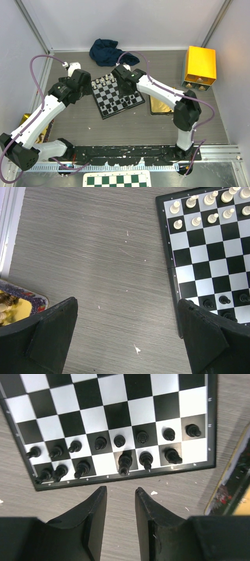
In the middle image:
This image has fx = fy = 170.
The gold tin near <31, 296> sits 27.5 centimetres from the gripper's fingertips.
